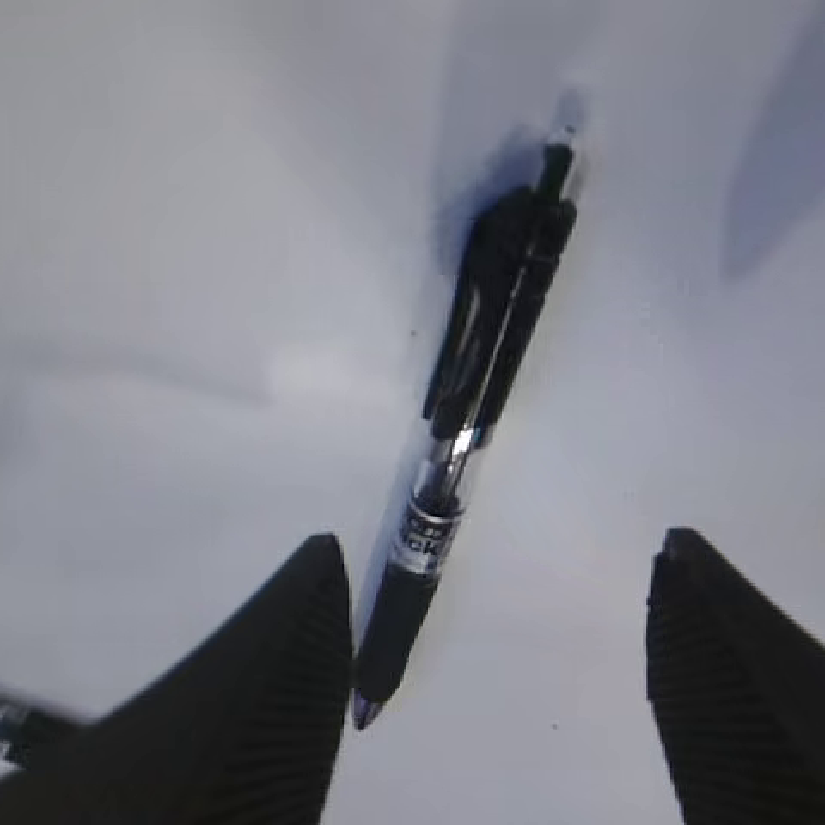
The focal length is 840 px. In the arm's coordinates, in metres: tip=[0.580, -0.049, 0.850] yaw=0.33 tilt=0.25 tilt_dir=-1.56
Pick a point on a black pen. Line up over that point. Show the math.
Black pen: pixel (480, 368)
Going straight down, the gripper lands at: (508, 384)
Offset right in the picture ≈ -0.005 m
Offset up in the picture ≈ 0.003 m
Picture right, in the arm's axes = (cos(yaw), sin(yaw)) = (cos(0.33), sin(0.33)) = (0.946, 0.324)
Picture up, in the arm's axes = (-sin(yaw), cos(yaw)) = (-0.324, 0.946)
Move = offset right × picture right + offset up × picture up = -0.005 × (0.946, 0.324) + 0.003 × (-0.324, 0.946) = (-0.006, 0.001) m
New position = tip + move = (0.580, -0.049) + (-0.006, 0.001) = (0.574, -0.048) m
Length of the move = √((-0.006)² + 0.001²) = 0.006 m
Lined up before moving (within 0.02 m)? 0.006 < 0.02, so yes
